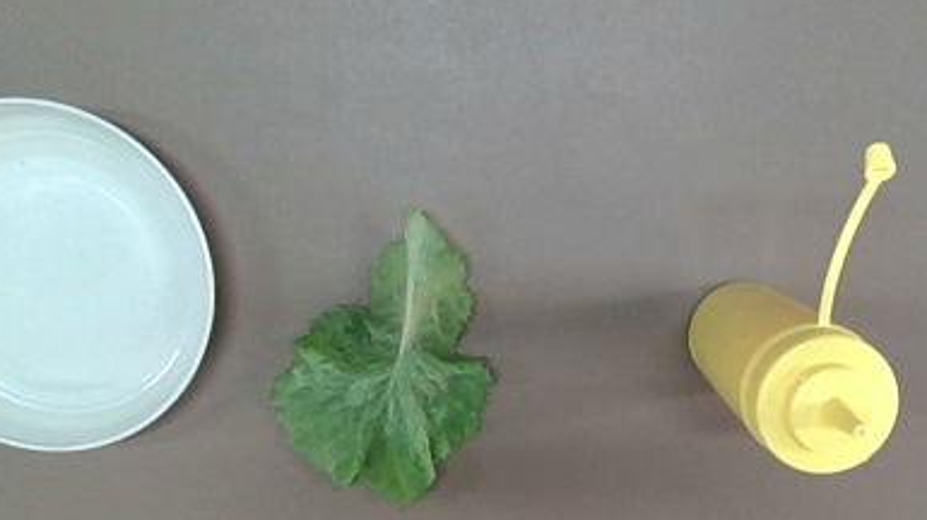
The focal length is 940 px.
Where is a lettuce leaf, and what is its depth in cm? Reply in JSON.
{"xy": [386, 374], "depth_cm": 54.5}
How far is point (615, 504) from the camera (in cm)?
58.1
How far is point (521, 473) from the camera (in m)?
0.576
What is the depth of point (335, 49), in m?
0.515
